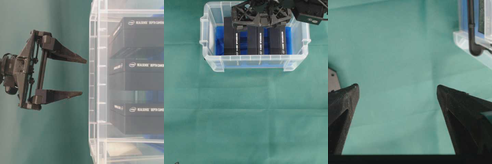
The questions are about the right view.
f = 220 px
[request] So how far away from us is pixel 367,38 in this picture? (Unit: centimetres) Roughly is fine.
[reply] About 39 centimetres.
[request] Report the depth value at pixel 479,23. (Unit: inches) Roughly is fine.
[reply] About 13 inches.
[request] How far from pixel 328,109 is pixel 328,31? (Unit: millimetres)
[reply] About 302 millimetres.
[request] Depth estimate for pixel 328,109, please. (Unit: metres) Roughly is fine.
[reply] About 0.11 metres.
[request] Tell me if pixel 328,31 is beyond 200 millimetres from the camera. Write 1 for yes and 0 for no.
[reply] 1
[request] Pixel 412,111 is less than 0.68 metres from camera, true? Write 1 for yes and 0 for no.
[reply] 1
